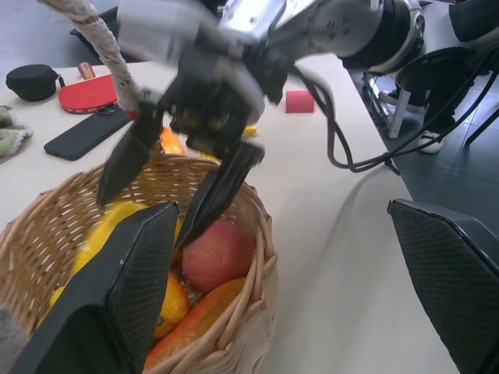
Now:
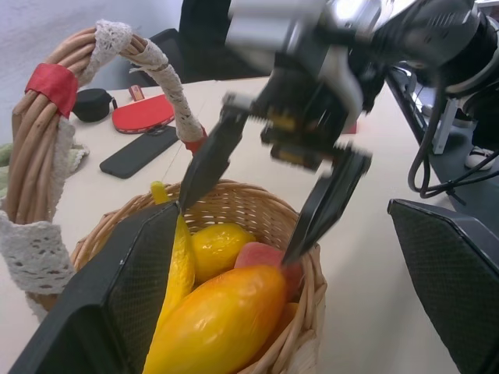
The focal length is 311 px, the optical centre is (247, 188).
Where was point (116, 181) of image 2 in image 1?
[63, 163]
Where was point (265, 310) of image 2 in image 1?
[214, 284]
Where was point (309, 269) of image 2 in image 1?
[260, 241]
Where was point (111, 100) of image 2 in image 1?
[58, 77]
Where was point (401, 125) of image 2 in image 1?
[357, 106]
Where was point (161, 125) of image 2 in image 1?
[112, 105]
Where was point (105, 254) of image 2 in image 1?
on the gripper
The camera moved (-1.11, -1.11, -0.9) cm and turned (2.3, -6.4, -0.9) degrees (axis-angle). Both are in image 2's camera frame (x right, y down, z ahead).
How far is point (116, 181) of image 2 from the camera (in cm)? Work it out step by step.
In image 1: (63, 163)
Lens distortion: small
Corrected for the turn = (63, 163) rotated by (-2.3, 6.4, 0.9) degrees = (108, 174)
Shift in x = 108 − 116 = -8 px, too small to triangulate
Estimated depth ≈ 52.9 cm
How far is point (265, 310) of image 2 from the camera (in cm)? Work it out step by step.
In image 1: (214, 284)
Lens distortion: small
Corrected for the turn = (214, 284) rotated by (-2.3, 6.4, 0.9) degrees = (247, 297)
Shift in x = 247 − 265 = -18 px
Pixels from centre = 247 − 247 = 0 px
Depth = (focal length × move right − pixels from centre × move ahead) / shift = (311 × (-1.11) − 0 × (-0.9)) / (-18) = (-345.21 − 0) / (-18) = -345.21 / (-18) = 19.2 cm
